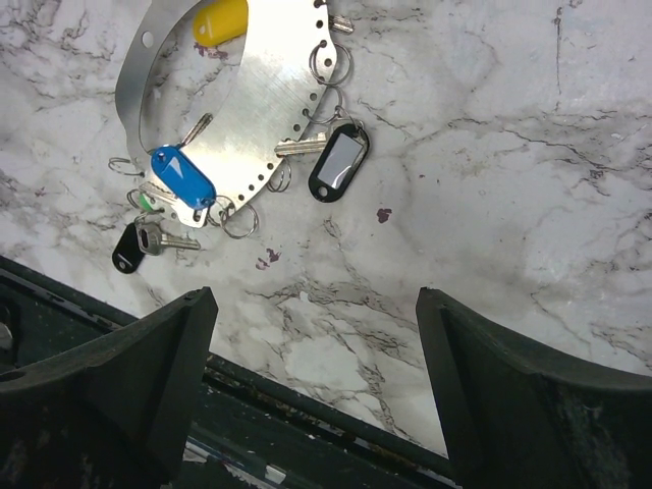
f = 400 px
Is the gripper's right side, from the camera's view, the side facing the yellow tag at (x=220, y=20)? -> No
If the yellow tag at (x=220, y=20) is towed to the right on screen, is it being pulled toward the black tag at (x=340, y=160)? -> Yes
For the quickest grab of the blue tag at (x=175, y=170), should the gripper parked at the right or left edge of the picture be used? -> Left
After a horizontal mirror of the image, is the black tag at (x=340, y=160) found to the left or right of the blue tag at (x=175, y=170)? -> Left
